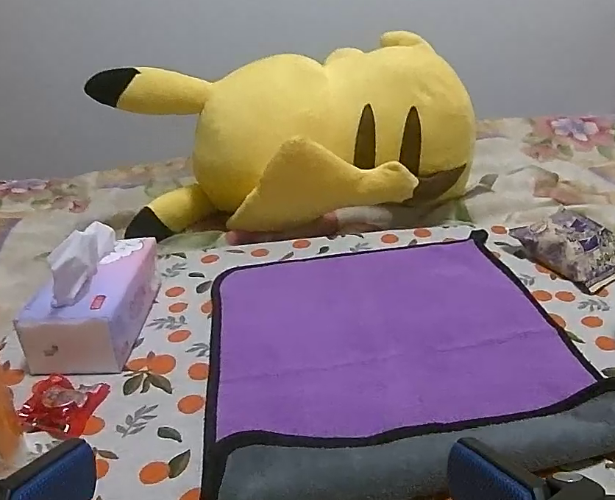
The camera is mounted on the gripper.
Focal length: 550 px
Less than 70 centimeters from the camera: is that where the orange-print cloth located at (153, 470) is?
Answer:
Yes.
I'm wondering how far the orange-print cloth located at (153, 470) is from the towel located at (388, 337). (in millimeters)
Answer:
217
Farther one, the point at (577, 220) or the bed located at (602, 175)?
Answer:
bed located at (602, 175)
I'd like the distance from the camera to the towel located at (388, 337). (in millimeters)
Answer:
445
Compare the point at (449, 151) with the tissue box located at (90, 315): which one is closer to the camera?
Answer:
tissue box located at (90, 315)
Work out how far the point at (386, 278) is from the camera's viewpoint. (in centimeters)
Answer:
53.6
